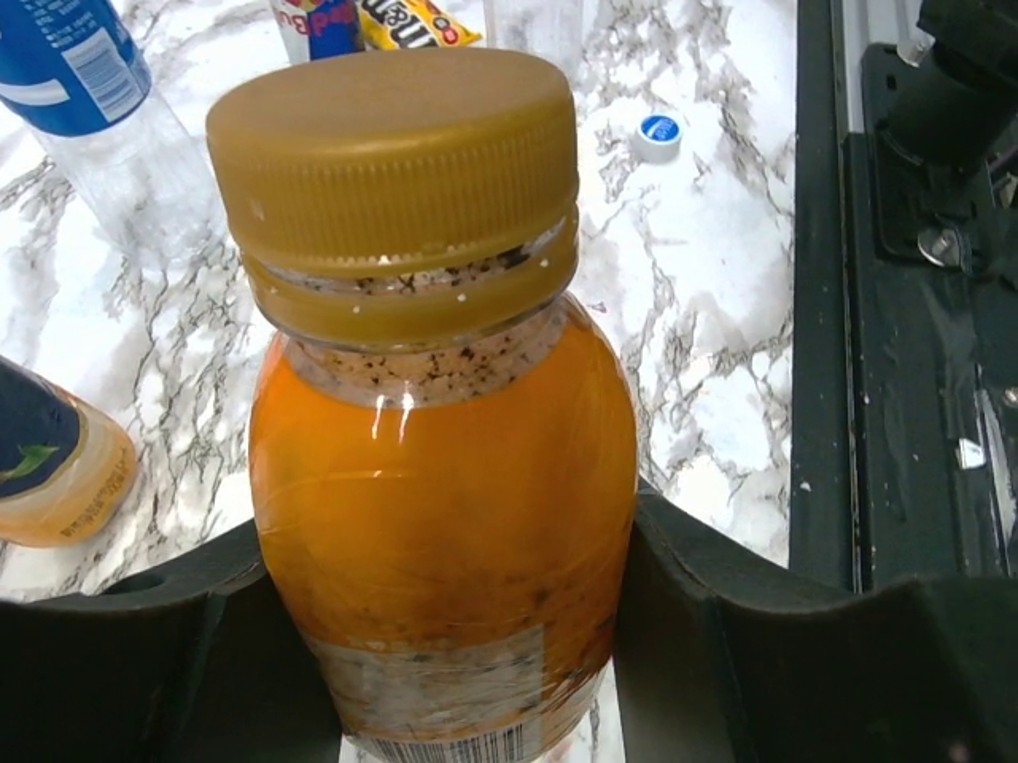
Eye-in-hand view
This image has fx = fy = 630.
With fake shallow focus locked on the nearest part of the scene, which of the blue label near column 75, row 78 or the white cap near column 659, row 134 would look crisper?
A. the white cap B. the blue label
Answer: B
To slide the white cap near column 659, row 134 until it touches the blue label near column 75, row 78, which way, left or right, must the white cap near column 659, row 134 be pushed as seen in the image?
A. left B. right
Answer: A
Would it be accurate to say the white cap near column 659, row 134 is farther from the camera than the blue label near column 75, row 78?
A. yes B. no
Answer: A
If a plate must go to the left of both the yellow candy pack near column 393, row 24 and the blue label near column 75, row 78 in the image, which one must it go beside, the yellow candy pack near column 393, row 24 or the blue label near column 75, row 78?
A. the blue label B. the yellow candy pack
Answer: A
Would shifting the yellow candy pack near column 393, row 24 to the right, in the camera's view, reduce its clearance from the white cap near column 659, row 134?
A. no B. yes
Answer: B
